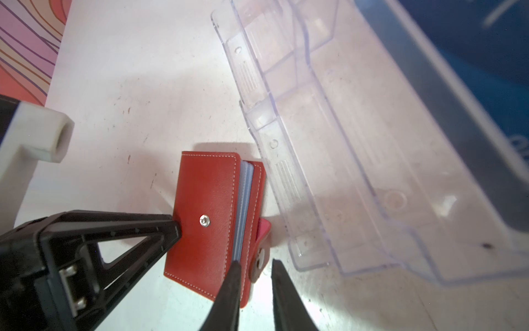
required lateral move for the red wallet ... left
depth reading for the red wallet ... 146 millimeters
